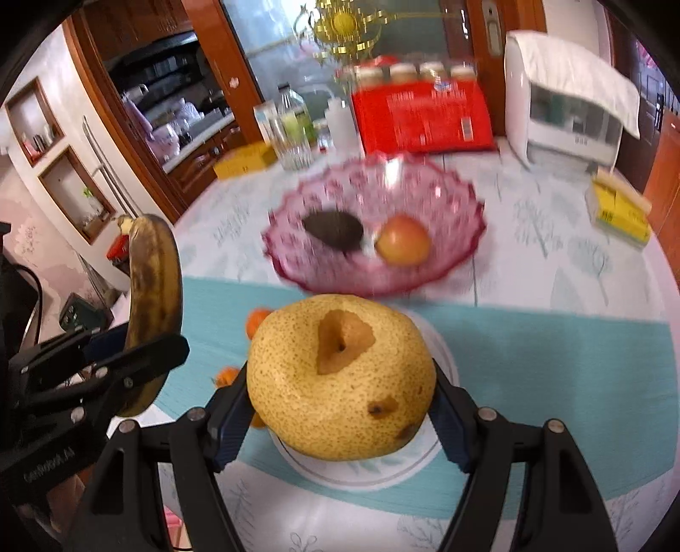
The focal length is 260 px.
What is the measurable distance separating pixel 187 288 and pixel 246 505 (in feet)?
1.201

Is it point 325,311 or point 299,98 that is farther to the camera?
point 299,98

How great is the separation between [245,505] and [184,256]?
47.5 cm

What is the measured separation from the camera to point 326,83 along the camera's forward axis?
1.787ft

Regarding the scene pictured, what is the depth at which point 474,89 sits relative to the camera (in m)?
0.350

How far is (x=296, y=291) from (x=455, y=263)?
0.673ft

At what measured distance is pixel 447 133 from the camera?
1.357 feet

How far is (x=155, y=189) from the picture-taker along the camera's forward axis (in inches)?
40.32

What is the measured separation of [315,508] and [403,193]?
423 millimetres

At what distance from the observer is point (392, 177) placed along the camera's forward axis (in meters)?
0.375

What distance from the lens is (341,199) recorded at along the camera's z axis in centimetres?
39.1

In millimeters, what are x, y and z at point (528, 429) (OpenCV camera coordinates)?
(63, 46, 61)

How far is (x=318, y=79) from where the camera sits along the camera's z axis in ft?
1.757

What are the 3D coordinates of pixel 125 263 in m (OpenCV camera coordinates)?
(-1.196, -0.160, 1.069)

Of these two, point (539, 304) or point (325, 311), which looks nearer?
point (325, 311)

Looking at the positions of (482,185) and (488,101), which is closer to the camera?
(482,185)

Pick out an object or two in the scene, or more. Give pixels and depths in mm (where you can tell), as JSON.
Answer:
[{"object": "pink glass bowl", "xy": [446, 199]}, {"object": "white plate", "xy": [361, 471], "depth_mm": 200}, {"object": "yellow pear", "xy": [340, 377], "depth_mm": 75}]

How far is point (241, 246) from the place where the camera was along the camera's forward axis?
1.426 feet
